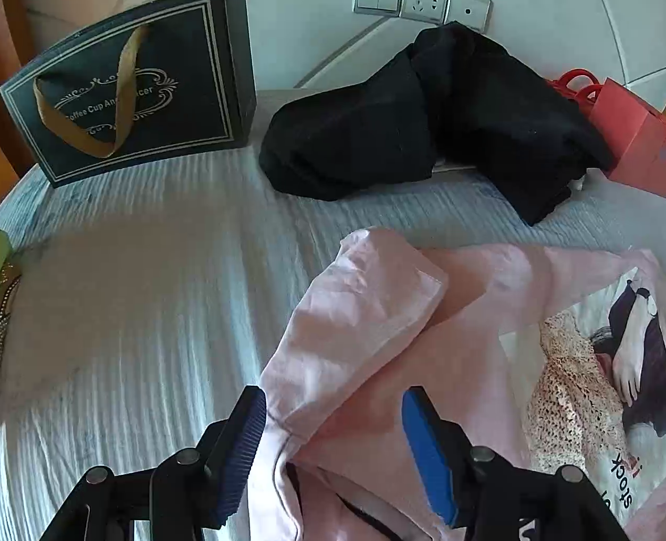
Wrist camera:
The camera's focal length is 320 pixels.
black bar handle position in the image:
not in frame
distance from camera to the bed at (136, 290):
222 mm
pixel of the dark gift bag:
(136, 85)
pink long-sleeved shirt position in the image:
(482, 374)
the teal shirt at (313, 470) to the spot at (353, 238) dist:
teal shirt not visible
